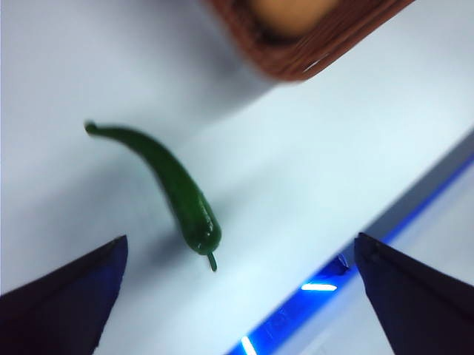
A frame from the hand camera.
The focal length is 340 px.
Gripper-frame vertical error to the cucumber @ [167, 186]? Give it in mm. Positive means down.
35
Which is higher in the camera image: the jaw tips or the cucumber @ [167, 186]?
the cucumber @ [167, 186]
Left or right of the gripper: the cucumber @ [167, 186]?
left
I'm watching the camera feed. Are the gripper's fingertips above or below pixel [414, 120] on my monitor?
below
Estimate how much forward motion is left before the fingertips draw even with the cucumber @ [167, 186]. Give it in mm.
152
